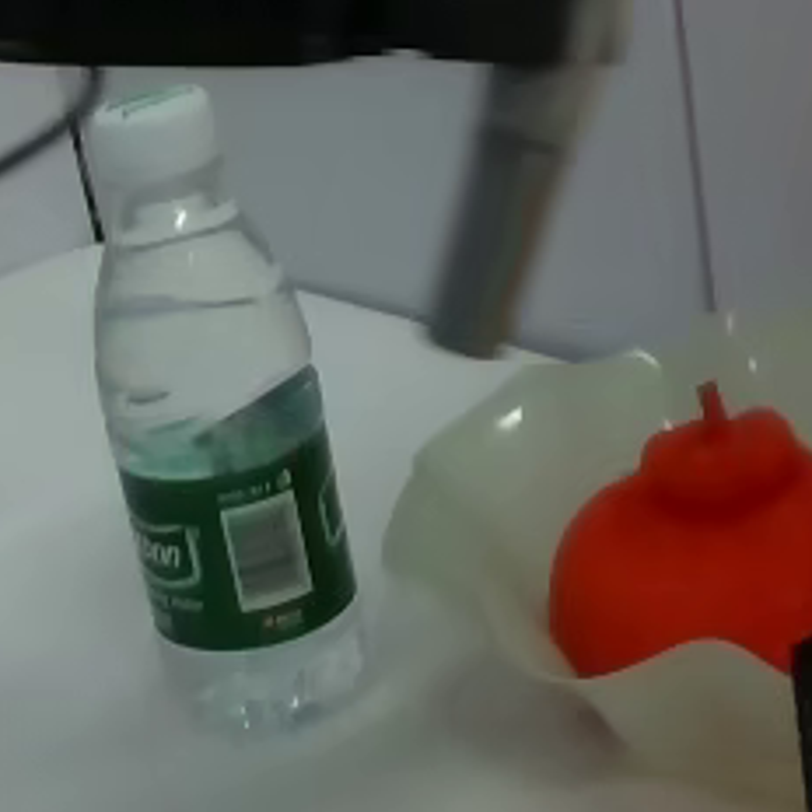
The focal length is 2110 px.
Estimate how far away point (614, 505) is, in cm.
55.4
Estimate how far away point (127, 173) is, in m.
0.549
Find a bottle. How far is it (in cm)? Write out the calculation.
Location: (208, 386)
Endpoints: (151, 97), (277, 729)
Apparent size = √((277 - 151)² + (729 - 97)²) = 644 px
True size ≈ 18.0 cm
Depth = focal length · true size / apparent size = 2110 · 18.0 / 644 = 59.0 cm
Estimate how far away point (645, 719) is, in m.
0.501
